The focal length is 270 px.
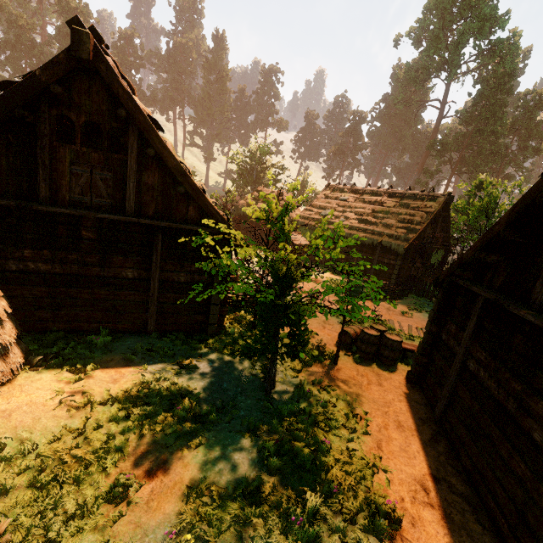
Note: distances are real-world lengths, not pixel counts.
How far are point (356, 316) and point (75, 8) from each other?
68785mm

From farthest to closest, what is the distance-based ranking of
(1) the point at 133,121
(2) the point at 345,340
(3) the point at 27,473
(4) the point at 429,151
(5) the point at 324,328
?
(4) the point at 429,151
(5) the point at 324,328
(2) the point at 345,340
(1) the point at 133,121
(3) the point at 27,473

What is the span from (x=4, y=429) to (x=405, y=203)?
2545 cm

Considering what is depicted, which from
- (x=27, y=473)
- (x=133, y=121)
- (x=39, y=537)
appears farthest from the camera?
(x=133, y=121)

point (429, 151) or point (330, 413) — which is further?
point (429, 151)

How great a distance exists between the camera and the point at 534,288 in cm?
555

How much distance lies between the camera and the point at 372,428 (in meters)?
6.67

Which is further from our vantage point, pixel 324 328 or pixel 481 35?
pixel 481 35

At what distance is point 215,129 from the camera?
6844cm

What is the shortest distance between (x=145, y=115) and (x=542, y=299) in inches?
388

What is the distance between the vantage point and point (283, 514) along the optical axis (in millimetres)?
4445

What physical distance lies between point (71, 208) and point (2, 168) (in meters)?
1.74

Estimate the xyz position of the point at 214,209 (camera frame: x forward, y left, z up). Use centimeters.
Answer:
(834, 176, 189)

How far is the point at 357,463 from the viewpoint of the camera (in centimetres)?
558

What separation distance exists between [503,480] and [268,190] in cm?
2881

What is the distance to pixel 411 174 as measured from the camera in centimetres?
6262

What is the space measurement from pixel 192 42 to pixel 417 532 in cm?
7842

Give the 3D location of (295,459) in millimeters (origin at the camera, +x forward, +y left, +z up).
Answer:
(5371, -478, -3718)

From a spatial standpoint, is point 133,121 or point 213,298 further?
point 213,298

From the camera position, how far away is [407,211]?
21859 millimetres

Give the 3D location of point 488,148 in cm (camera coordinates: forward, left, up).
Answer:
(4959, -3960, 2255)

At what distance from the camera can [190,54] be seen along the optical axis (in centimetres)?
6197

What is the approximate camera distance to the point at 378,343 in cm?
978
